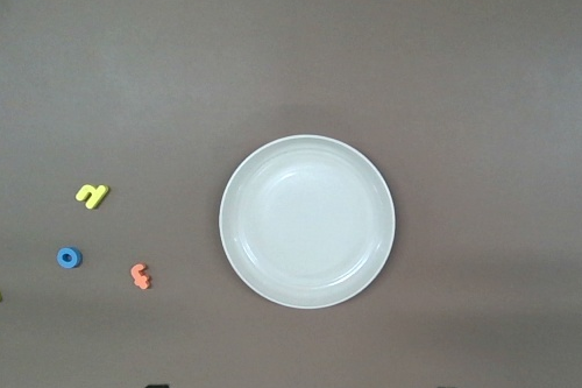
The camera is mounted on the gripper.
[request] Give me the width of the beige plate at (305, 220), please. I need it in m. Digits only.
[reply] 0.20
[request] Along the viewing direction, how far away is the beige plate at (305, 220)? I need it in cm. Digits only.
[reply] 53
